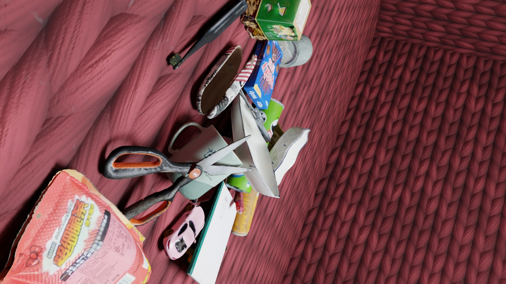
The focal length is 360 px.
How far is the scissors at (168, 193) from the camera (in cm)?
51.5
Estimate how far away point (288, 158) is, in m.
0.921
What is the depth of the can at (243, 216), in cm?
99.7
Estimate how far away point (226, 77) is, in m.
0.618
